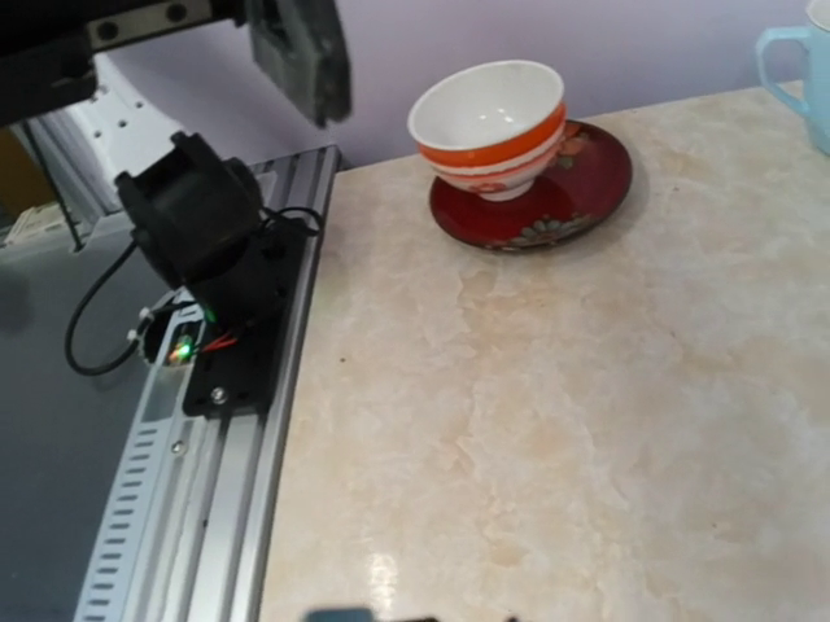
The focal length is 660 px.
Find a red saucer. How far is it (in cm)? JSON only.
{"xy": [586, 182], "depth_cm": 49.9}
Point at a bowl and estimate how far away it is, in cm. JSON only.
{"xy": [488, 126], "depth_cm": 51.4}
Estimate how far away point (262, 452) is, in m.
0.424
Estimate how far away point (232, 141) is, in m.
0.662
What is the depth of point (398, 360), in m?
0.446
